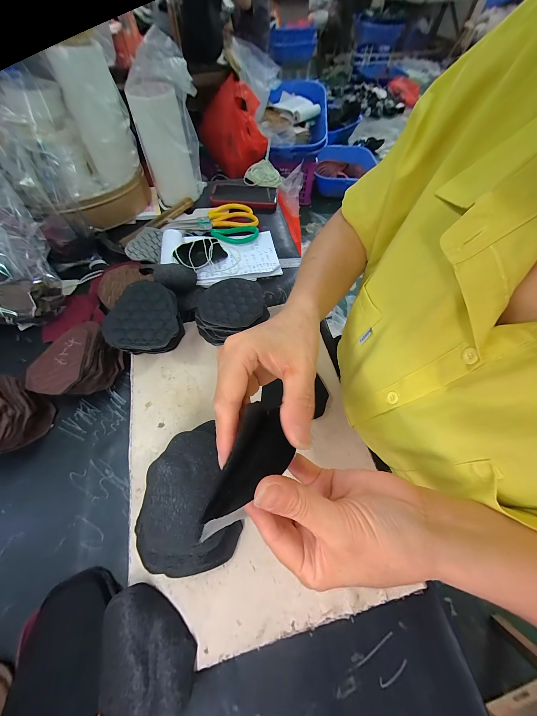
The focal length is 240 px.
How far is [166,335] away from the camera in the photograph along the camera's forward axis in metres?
0.333

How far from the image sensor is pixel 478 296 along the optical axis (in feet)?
0.496

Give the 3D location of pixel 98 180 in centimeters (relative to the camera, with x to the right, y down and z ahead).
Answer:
(-36.5, -38.1, 52.4)

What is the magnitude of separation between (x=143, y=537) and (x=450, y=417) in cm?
30.5

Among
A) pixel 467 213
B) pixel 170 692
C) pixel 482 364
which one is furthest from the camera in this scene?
pixel 170 692

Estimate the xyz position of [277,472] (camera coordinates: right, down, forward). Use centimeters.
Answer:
(0.5, 6.9, 14.7)

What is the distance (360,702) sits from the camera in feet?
0.746

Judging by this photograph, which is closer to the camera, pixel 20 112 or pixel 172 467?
pixel 172 467

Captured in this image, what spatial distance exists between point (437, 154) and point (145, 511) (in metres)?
0.419

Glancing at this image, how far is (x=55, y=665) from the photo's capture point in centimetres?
22.9

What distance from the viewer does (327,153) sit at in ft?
7.311

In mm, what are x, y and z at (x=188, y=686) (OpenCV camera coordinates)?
(-69, 285, 211)

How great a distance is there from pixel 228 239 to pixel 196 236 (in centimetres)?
7.6

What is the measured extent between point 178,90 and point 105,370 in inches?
21.71

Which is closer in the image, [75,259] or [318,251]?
[318,251]

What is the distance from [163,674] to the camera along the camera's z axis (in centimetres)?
21.2

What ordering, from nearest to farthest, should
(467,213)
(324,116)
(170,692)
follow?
1. (467,213)
2. (170,692)
3. (324,116)

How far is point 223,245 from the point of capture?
0.519 meters

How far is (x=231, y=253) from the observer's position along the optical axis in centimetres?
51.4

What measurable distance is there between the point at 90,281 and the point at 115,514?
0.414 metres

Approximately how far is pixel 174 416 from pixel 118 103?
0.599m

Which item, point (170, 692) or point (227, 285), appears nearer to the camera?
point (170, 692)

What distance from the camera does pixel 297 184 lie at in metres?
0.675
